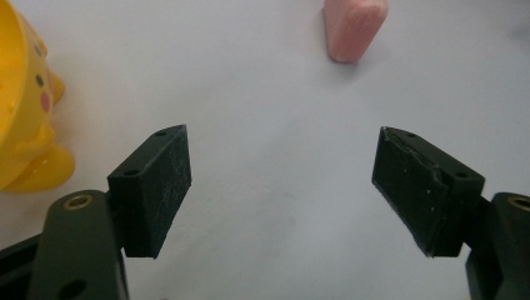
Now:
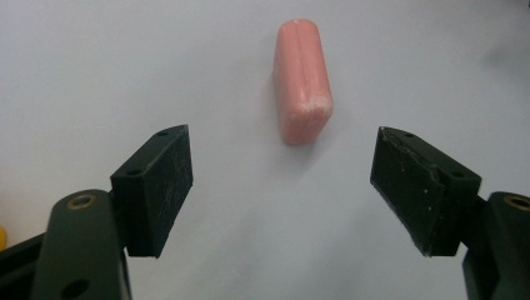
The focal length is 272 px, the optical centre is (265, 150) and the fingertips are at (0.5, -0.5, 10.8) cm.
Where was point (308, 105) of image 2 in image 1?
[367, 2]
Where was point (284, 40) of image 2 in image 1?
out of view
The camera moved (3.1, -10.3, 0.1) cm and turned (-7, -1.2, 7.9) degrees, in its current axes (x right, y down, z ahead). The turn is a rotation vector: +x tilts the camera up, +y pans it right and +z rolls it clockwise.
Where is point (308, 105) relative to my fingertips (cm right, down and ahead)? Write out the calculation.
Same point in image 1: (367, 2)
Lens distortion: small
Without the rotation = (367, 2) rotated by (7, 1.2, -7.9) degrees = (357, -60)
Shift in y = -60 - 105 = -165 px
Pixels from centre = -60 - 150 = -210 px
Depth = (focal length * move down - pixels from centre * move ahead) / shift = (272 * (-10.3) - (-210) * 0.1) / (-165) = (-2801.6 - (-21)) / (-165) = -2780.6 / (-165) = 16.9 cm
Right of the camera = (x - centre x) * depth / focal length = (308 - 265) * 16.9 / 272 = 2.7 cm
Down from the camera = (y - centre y) * depth / focal length = (105 - 150) * 16.9 / 272 = -2.8 cm
Offset = (right, down, depth) - fingertips = (2.7, -2.8, 16.9) - (0.5, -0.5, 10.8) = (2.2, -2.3, 6.1) cm
If I closed now, would that point be between the fingertips? no
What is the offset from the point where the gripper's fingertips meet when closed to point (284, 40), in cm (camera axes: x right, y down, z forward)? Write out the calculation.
Same point in image 1: out of view, so can't triangulate
Depth ~ 18.9 cm
Right of the camera = (x - centre x) * depth / focal length = (284 - 265) * 18.9 / 272 = 1.3 cm
Down from the camera = (y - centre y) * depth / focal length = (40 - 150) * 18.9 / 272 = -7.6 cm
Offset = (right, down, depth) - fingertips = (1.3, -7.6, 18.9) - (0.5, -0.5, 10.8) = (0.8, -7.1, 8.1) cm
If I closed now, would that point be between the fingertips? no
